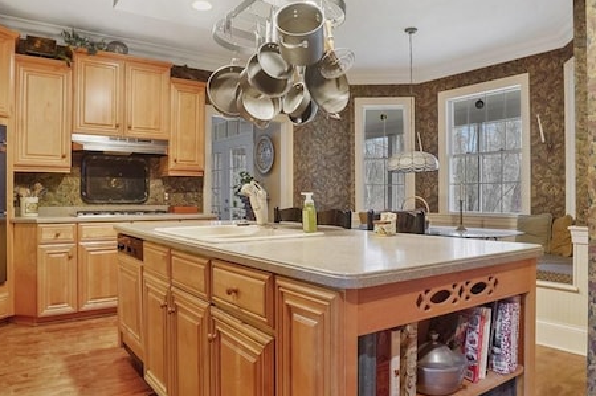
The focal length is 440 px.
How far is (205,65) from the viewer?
200 inches

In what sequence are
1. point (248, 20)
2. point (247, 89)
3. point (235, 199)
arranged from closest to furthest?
point (247, 89)
point (248, 20)
point (235, 199)

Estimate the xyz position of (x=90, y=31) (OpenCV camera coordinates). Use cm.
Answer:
(-201, -163, 436)

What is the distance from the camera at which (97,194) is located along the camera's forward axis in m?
4.46

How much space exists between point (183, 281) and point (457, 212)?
419 cm

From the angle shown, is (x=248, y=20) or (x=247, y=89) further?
(x=248, y=20)

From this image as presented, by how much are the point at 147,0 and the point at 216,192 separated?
449cm

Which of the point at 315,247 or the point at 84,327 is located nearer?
the point at 315,247

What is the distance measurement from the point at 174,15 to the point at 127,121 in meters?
1.28

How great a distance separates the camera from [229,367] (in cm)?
155

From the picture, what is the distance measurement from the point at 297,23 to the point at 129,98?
2869mm

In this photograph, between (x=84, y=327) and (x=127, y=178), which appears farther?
(x=127, y=178)

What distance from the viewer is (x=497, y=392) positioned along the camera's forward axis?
1591 mm

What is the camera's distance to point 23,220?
12.1 ft

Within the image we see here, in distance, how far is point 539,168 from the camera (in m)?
4.42

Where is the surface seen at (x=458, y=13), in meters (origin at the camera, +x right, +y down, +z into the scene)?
(1.45, -1.65, 3.80)

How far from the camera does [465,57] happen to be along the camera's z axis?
5005 millimetres

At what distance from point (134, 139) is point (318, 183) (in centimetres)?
231

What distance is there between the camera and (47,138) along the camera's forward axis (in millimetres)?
3925

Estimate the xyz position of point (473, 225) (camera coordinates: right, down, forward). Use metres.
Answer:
(2.09, 0.33, 5.05)

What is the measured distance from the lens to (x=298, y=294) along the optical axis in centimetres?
126

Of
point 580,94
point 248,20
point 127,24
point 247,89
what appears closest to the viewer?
point 247,89

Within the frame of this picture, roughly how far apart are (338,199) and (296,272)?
4.53m
